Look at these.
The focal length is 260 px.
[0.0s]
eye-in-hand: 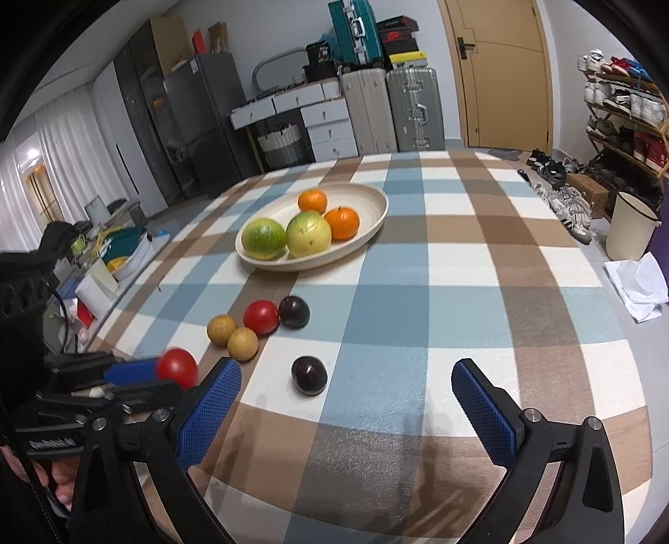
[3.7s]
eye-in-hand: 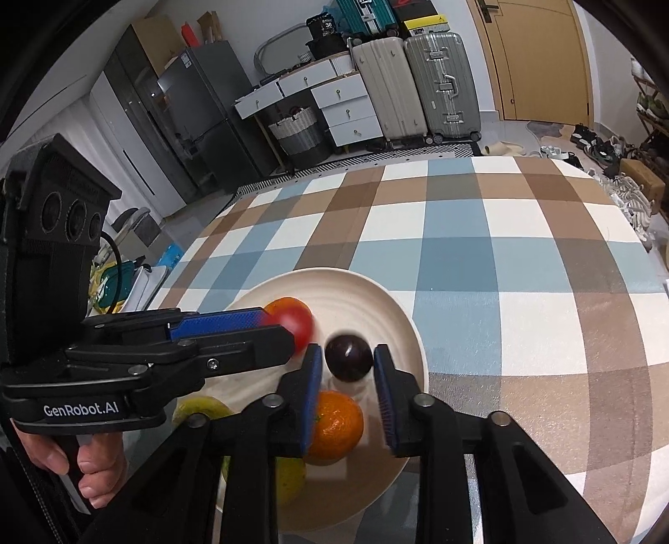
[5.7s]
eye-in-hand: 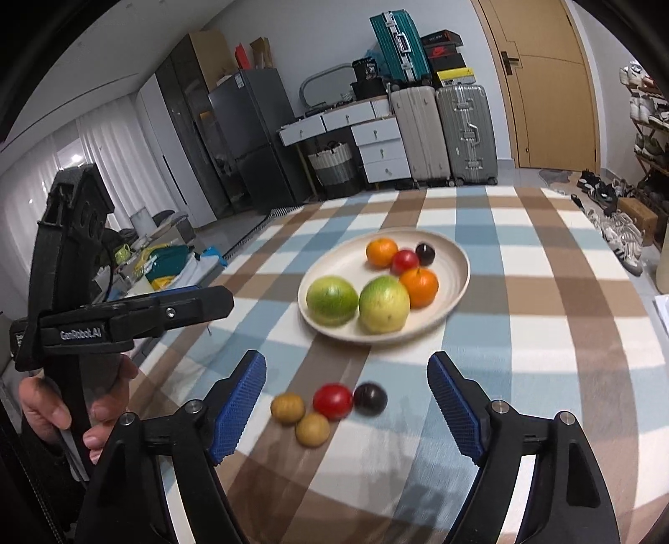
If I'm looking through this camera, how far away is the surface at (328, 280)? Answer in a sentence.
From the viewpoint of this photo, the surface at (328, 280) is 25.9 cm away.
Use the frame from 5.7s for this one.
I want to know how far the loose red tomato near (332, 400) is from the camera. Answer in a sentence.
The range from the camera to the loose red tomato near (332, 400) is 18.0 cm.
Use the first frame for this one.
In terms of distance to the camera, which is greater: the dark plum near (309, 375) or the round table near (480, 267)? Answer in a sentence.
Of the dark plum near (309, 375) and the round table near (480, 267), the one farther from the camera is the round table.
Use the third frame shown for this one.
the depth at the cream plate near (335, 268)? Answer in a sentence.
The cream plate near (335, 268) is at a depth of 35.1 cm.
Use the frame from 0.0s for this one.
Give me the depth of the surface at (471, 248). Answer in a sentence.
The surface at (471, 248) has a depth from the camera of 24.2 cm.
